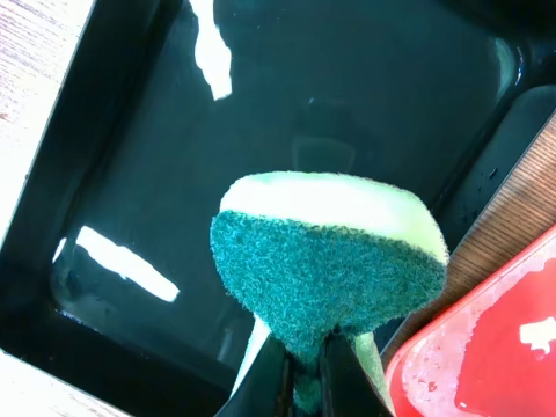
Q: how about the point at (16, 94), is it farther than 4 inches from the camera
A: yep
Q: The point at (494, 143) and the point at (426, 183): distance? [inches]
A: 1.5 inches
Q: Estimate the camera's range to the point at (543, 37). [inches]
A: 6.1 inches
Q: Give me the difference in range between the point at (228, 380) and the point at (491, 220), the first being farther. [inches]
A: 1.6 inches
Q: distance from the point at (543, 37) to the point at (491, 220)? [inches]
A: 3.6 inches
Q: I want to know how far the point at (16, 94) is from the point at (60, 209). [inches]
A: 2.7 inches
